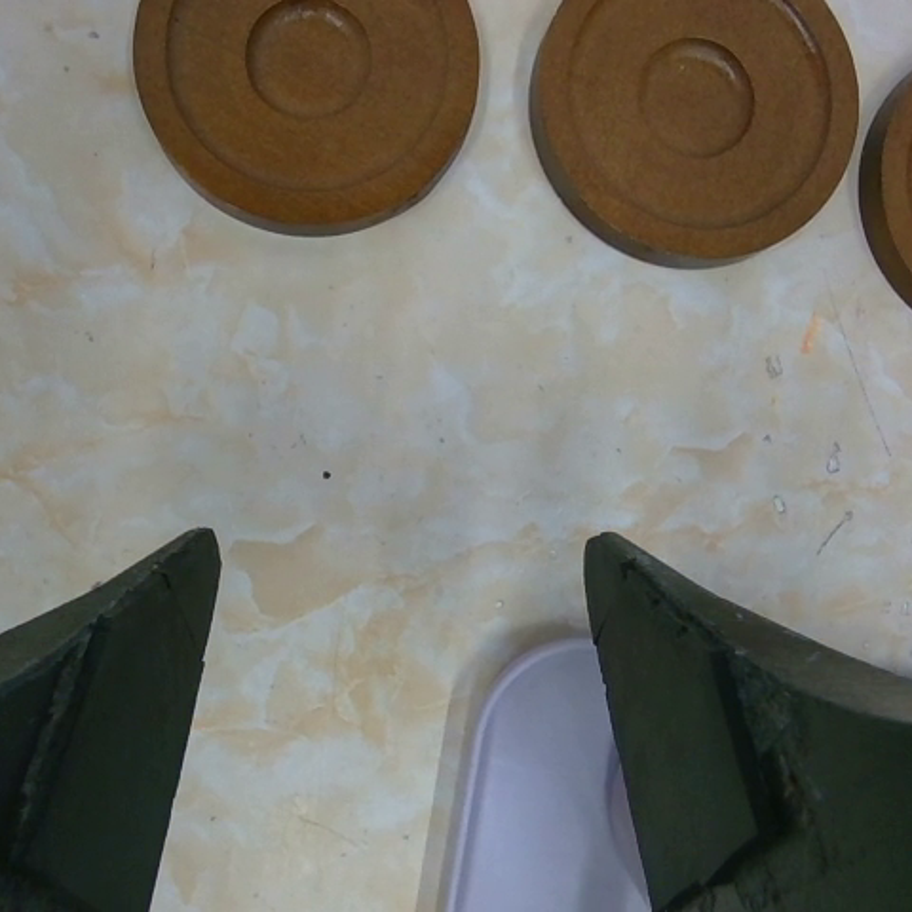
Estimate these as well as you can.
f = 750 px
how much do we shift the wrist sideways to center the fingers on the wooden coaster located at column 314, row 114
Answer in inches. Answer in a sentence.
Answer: The lateral move that lines the hand up with the wooden coaster located at column 314, row 114 is 1.1 in to the left.
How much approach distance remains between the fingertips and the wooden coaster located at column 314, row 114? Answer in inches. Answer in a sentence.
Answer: The remaining forward travel before the fingers are even with the wooden coaster located at column 314, row 114 is 6.1 in.
